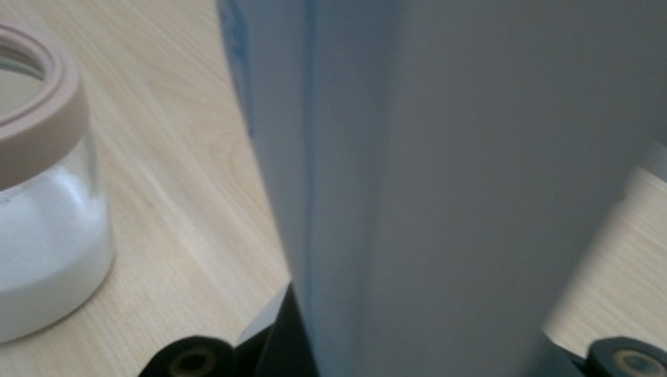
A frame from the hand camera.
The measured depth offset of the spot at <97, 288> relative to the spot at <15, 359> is 23 millimeters.
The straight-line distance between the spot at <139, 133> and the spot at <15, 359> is 142 millimeters.
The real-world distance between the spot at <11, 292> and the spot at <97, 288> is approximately 38 millimeters.
